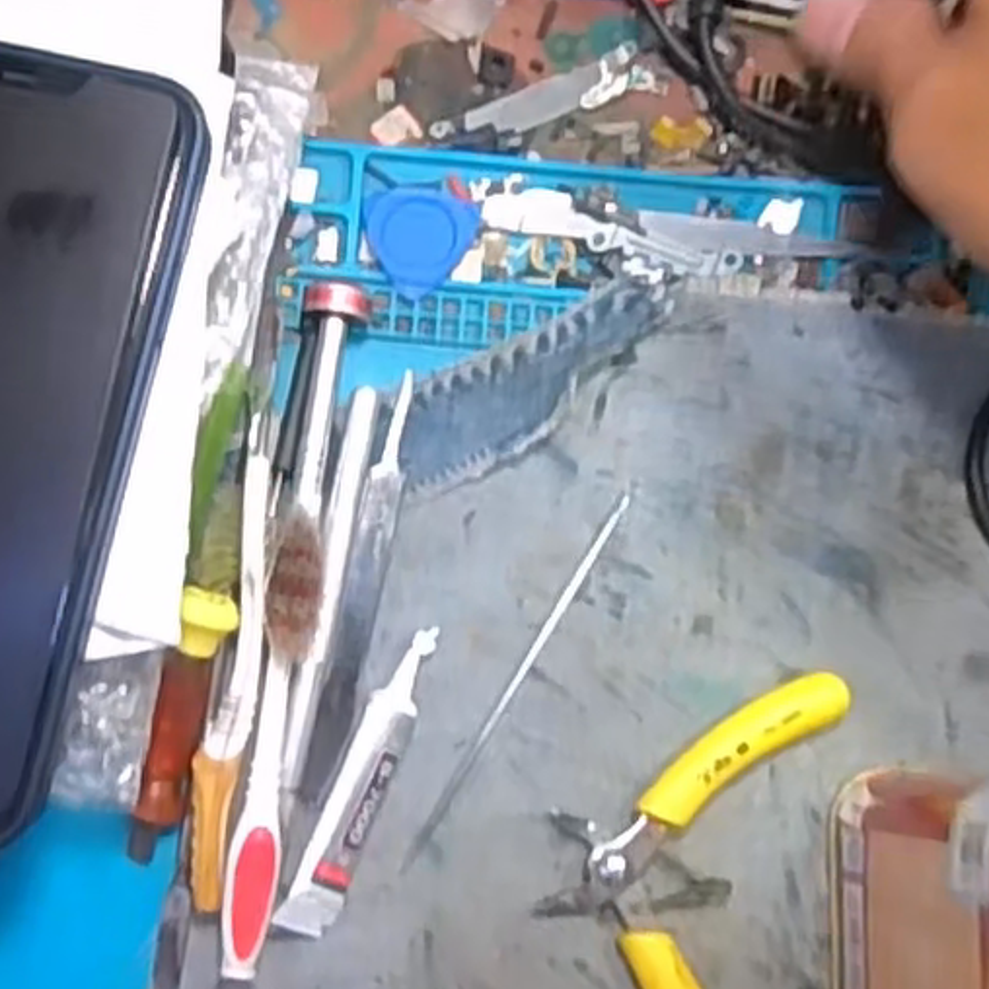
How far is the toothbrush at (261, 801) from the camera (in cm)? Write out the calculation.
Edge pixels: (303, 505), (240, 981)
Real size parallel to the image plane ≈ 11.3 cm
Size in pixels = sqrt((303 - 240)^2 + (981 - 505)^2) = 480 px
Focal length ≈ 1240 px
Distance = focal length * real size / size in pixels = 1240 * 11.3 / 480 = 29.2 cm
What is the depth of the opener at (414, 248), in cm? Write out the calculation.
Edge pixels: (363, 230), (479, 230)
Real size parallel to the image plane ≈ 3.0 cm
Size in pixels = 479 - 363 = 116 px
Distance = focal length * real size / size in pixels = 1240 * 3.0 / 116 = 32.1 cm
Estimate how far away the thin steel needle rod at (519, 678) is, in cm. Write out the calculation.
Edge pixels: (629, 493), (405, 865)
Real size parallel to the image plane ≈ 10.8 cm
Size in pixels = sqrt((629 - 405)^2 + (865 - 493)^2) = 434 px
Distance = focal length * real size / size in pixels = 1240 * 10.8 / 434 = 30.9 cm
